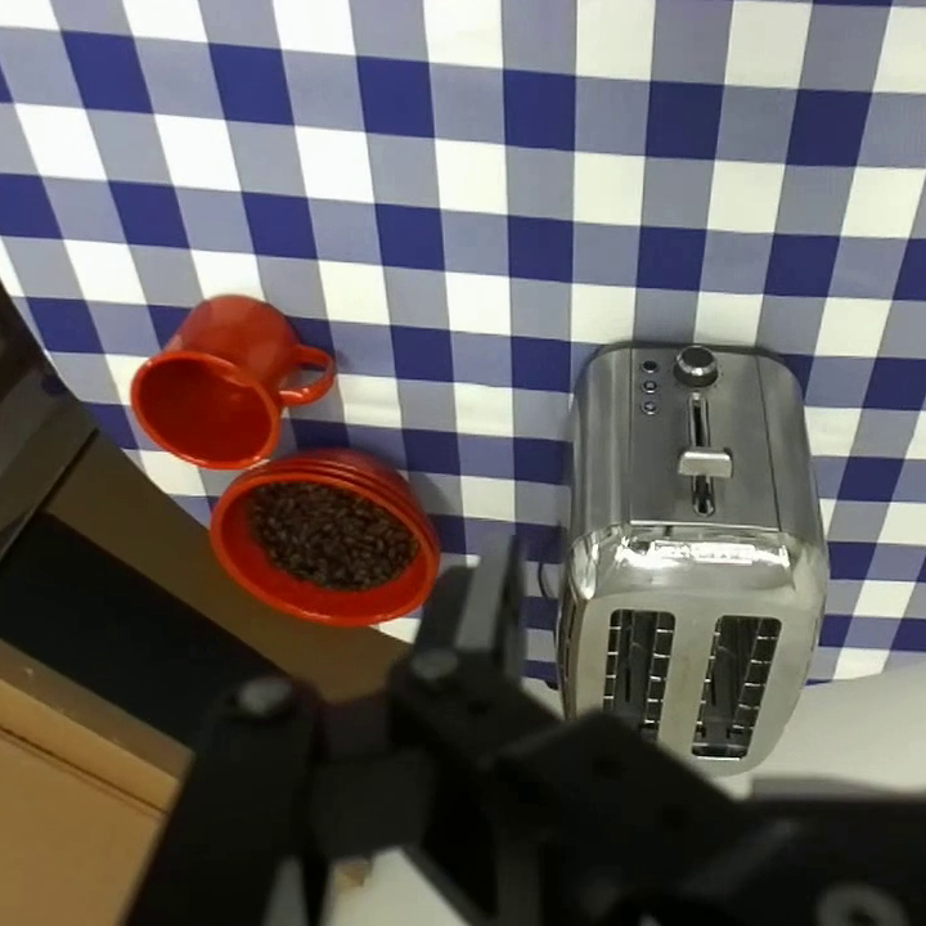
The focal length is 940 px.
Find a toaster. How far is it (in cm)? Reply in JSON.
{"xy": [695, 529], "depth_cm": 50.0}
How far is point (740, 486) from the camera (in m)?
0.52
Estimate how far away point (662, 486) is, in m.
0.52
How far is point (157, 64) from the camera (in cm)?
52.0
